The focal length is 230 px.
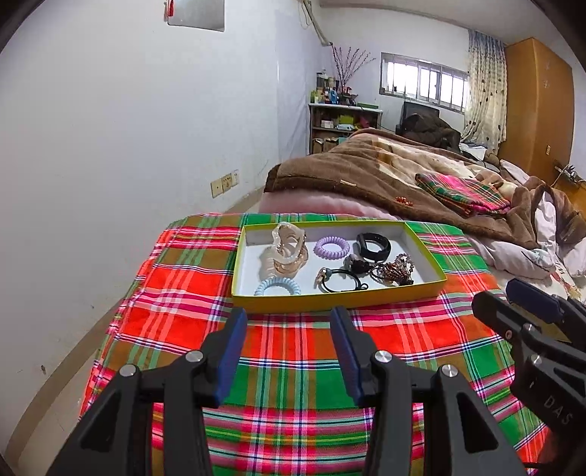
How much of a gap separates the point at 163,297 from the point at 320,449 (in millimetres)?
258

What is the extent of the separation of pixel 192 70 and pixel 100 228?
80.6 cm

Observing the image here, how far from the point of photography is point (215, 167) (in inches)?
46.74

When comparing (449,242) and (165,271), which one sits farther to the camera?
(449,242)

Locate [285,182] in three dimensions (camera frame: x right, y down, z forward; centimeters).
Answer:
(-2.0, -14.5, 59.5)

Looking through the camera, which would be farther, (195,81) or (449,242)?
(195,81)

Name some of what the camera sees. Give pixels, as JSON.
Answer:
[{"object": "black band", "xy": [373, 246]}, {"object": "folded plaid cloth", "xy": [465, 193]}, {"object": "light blue coil tie", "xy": [277, 287]}, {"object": "purple coil tie", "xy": [332, 247]}, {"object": "wardrobe", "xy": [536, 105]}, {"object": "yellow-rimmed white tray", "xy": [249, 294]}]

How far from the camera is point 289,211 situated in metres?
0.600

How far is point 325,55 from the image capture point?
207.0 cm

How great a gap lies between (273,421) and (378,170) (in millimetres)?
740

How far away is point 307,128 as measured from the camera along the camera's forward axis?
7.273ft

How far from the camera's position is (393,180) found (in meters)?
0.695

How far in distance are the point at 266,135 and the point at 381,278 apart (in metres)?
1.542

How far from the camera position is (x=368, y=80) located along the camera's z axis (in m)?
2.087

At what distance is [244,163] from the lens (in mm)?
1418

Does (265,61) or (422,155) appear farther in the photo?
(265,61)

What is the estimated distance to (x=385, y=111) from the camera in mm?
2201

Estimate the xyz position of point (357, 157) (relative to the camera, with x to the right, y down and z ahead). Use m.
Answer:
(0.221, -0.278, 0.748)
